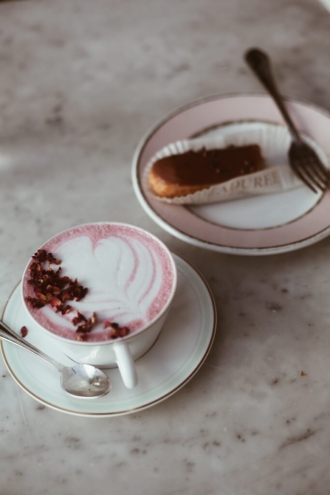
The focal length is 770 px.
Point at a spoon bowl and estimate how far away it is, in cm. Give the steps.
Position in the image: (84, 381)
Edge pixels: (61, 376), (110, 386)
Span in pixels = √((110 − 61)² + (386 − 376)²) = 50 px
Real span ≈ 3.6 cm
Distance = focal length × real span / span in pixels = 770 × 3.6 / 50 = 55.4 cm
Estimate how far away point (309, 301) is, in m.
0.619
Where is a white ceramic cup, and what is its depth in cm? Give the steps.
Position in the image: (116, 346)
Edge pixels: (77, 361), (177, 273)
Span in pixels = √((177 − 77)² + (361 − 273)²) = 133 px
Real span ≈ 9.1 cm
Distance = focal length × real span / span in pixels = 770 × 9.1 / 133 = 52.7 cm
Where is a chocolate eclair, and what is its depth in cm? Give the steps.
Position in the image: (203, 169)
Edge pixels: (149, 182), (261, 155)
Span in pixels = √((261 − 149)² + (182 − 155)²) = 115 px
Real span ≈ 10.3 cm
Distance = focal length × real span / span in pixels = 770 × 10.3 / 115 = 69.0 cm
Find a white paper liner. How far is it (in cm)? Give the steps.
Position in the image: (243, 183)
Edge pixels: (142, 179), (286, 161)
Span in pixels = √((286 − 142)² + (179 − 161)²) = 145 px
Real span ≈ 13.2 cm
Distance = focal length × real span / span in pixels = 770 × 13.2 / 145 = 70.1 cm
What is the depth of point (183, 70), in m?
0.852
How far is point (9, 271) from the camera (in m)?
0.650
